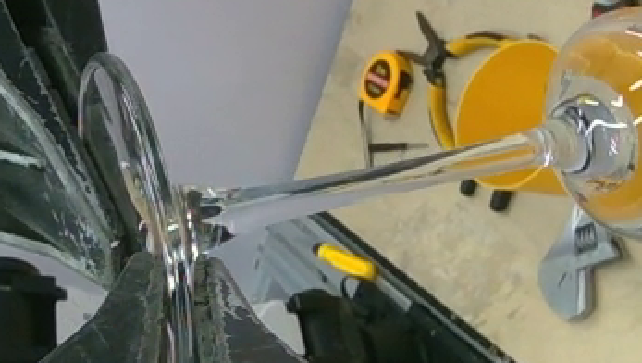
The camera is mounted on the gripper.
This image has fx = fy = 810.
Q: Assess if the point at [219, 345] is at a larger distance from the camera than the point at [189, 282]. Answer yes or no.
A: no
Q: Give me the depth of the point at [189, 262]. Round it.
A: It's roughly 0.13 m from the lens.
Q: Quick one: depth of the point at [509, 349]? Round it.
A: 0.66 m from the camera.
